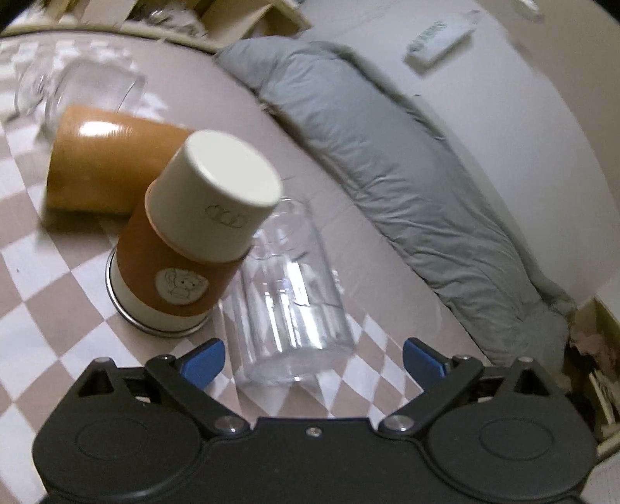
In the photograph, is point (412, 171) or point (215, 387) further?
point (412, 171)

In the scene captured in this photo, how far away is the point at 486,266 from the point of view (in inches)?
34.55

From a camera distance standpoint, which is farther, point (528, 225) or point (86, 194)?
point (528, 225)

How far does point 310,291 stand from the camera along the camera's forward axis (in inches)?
6.59

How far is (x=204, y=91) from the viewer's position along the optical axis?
1.741ft

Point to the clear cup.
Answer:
(289, 306)

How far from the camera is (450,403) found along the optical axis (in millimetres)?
64

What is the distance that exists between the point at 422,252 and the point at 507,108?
0.761 metres

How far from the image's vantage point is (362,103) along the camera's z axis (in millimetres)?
776

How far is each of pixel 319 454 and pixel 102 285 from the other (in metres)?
0.160

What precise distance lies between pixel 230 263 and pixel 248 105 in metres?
0.715

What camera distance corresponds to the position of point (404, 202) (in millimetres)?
797

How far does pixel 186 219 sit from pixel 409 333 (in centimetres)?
54.4

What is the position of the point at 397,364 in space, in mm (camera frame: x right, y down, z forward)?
(91, 108, 306)

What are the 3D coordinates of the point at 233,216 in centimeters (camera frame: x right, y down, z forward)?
(-3.4, -2.1, 11.5)

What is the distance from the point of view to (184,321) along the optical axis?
0.152 m

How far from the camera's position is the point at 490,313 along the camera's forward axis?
2.795ft
